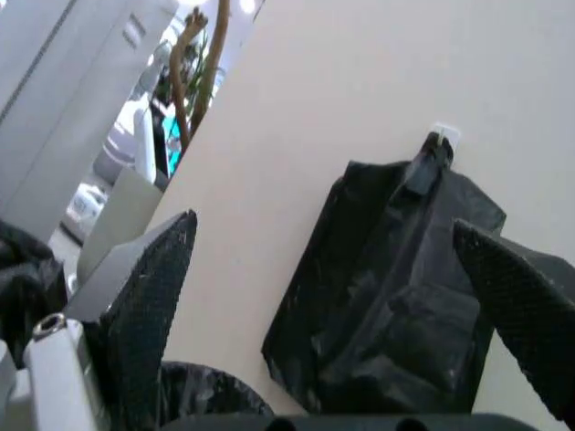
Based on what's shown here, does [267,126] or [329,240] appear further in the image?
[267,126]

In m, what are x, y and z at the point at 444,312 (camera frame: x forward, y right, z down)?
(0.374, 0.198, 0.092)

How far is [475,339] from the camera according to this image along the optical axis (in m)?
0.346

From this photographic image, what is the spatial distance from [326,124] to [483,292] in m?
0.563

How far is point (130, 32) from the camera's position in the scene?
3.809 feet

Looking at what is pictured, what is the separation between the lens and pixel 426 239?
17.59 inches

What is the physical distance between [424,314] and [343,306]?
0.135 meters

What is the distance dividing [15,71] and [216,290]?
35.21 inches

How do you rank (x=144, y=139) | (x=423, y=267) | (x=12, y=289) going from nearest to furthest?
(x=423, y=267)
(x=12, y=289)
(x=144, y=139)

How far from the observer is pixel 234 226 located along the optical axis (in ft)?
2.154

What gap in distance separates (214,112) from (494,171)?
62.7 cm

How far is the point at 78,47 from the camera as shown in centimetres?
103.5

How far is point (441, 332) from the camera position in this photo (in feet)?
1.189

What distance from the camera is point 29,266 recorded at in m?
0.704

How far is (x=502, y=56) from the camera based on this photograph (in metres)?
0.545

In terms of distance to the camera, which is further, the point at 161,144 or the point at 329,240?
the point at 161,144

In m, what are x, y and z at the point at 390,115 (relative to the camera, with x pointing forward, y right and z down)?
(0.594, 0.204, -0.149)

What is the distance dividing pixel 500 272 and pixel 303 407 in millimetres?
427

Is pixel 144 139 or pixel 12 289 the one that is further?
pixel 144 139

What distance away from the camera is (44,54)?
0.967 meters

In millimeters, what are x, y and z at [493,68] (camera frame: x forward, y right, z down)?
(545, 378, -203)

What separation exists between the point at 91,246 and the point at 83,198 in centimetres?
103.7

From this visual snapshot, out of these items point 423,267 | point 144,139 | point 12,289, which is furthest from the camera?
point 144,139
